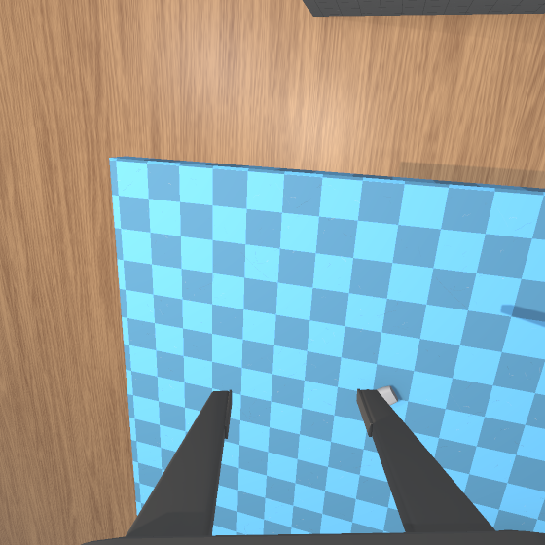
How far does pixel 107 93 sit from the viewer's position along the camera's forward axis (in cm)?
133.6

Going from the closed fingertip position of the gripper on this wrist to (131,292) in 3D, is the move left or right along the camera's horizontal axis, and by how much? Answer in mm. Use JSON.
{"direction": "left", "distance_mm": 146}

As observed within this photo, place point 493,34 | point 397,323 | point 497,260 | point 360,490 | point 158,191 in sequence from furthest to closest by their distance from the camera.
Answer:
point 493,34 > point 360,490 > point 158,191 > point 397,323 > point 497,260

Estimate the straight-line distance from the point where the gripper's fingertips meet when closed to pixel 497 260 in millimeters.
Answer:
230

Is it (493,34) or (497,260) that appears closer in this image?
(497,260)

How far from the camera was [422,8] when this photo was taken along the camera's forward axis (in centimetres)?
98.6

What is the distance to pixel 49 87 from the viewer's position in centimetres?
138.5

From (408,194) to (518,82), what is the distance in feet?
3.218

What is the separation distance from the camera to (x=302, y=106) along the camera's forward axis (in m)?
1.186

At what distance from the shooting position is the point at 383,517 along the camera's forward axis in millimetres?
405

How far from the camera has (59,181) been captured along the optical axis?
1489 mm

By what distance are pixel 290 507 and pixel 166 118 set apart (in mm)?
1197

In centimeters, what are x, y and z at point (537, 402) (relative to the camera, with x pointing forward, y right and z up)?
(32.9, 21.2, -10.4)

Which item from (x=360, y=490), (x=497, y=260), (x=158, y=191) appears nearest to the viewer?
(x=497, y=260)

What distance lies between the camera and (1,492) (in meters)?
2.191

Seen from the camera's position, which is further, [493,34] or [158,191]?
[493,34]

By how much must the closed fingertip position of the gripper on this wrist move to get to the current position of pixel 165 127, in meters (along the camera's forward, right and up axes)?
(1.171, -0.349, 0.507)

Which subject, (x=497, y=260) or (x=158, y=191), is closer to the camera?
(x=497, y=260)

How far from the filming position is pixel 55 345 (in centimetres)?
174.6

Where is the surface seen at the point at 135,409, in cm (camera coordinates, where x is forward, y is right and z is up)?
(45.1, -15.0, -15.0)

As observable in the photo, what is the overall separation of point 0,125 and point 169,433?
60.06 inches

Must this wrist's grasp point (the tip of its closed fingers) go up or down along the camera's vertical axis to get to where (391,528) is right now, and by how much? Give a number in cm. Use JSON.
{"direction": "down", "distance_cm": 21.0}

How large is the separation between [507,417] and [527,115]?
38.91 inches

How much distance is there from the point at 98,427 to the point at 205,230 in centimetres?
179.0

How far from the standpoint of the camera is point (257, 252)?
0.355 meters

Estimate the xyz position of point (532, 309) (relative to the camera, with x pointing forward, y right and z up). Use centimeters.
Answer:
(30.8, 19.5, -2.8)

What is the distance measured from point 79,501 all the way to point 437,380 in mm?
2265
